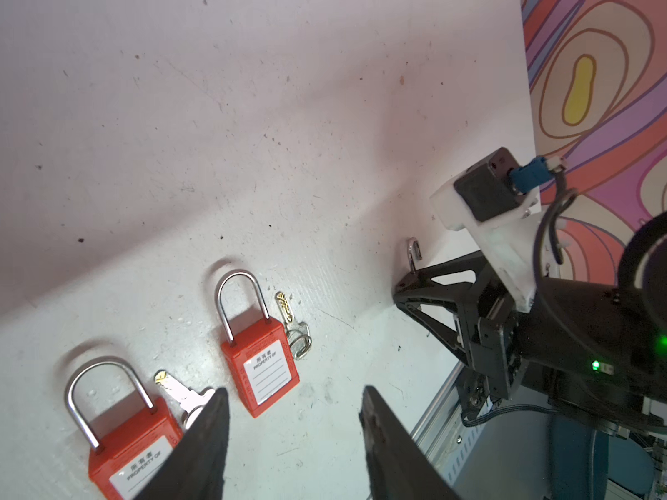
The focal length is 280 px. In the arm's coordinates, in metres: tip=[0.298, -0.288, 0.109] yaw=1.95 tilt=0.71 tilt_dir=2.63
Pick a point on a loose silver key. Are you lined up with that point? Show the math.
Loose silver key: at (182, 396)
Where the gripper would land if it went straight down: (205, 327)
Gap right in the picture ~ -0.014 m
Gap up in the picture ~ -0.038 m
Picture right, in the arm's axes = (cos(yaw), sin(yaw)) = (cos(1.95), sin(1.95)) = (-0.370, 0.929)
Picture up, in the arm's axes = (-sin(yaw), cos(yaw)) = (-0.929, -0.370)
Move = gap right * picture right + gap up * picture up = -0.014 * (-0.370, 0.929) + (-0.038) * (-0.929, -0.370) = (0.040, 0.001) m
New position = tip + move = (0.298, -0.288) + (0.040, 0.001) = (0.338, -0.287) m
Distance to move = sqrt(0.040**2 + 0.001**2) = 0.040 m
Lined up (within 0.02 m)? 0.040 >= 0.02, so no
